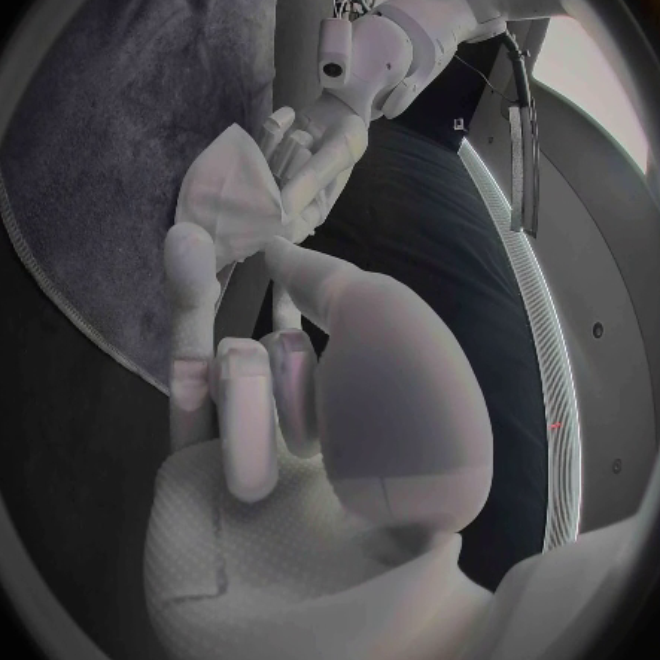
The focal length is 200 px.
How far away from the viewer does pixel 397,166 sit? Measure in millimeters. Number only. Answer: 1459
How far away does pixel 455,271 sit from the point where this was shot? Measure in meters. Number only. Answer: 1.128
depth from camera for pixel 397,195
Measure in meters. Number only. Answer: 1.295
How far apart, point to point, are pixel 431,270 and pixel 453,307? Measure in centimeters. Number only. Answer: 22.2
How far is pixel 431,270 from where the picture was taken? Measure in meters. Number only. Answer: 1.100
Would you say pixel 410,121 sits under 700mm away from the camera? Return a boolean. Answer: False
